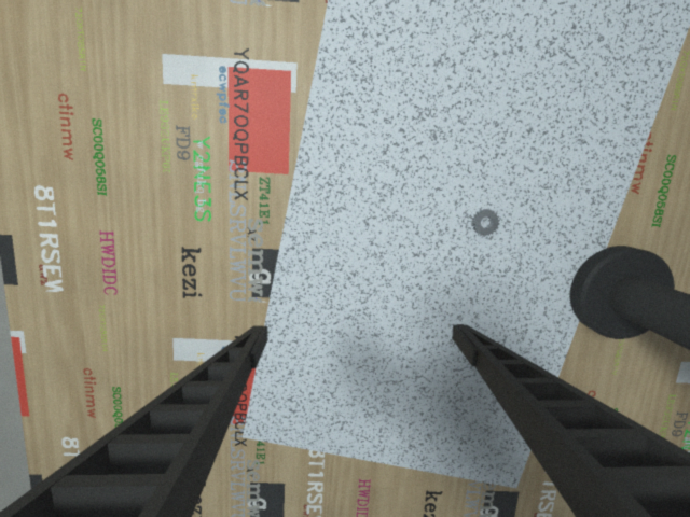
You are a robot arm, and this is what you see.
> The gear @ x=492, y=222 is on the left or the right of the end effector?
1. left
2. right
2
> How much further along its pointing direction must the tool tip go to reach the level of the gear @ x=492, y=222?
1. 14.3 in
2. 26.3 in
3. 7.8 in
3
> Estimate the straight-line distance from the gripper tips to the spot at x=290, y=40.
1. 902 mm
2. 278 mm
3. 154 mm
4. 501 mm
2
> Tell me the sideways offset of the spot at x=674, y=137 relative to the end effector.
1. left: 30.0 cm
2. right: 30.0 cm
2
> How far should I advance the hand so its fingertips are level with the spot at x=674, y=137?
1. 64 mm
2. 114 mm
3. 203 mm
3
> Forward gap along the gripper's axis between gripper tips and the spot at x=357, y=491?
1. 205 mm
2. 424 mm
1
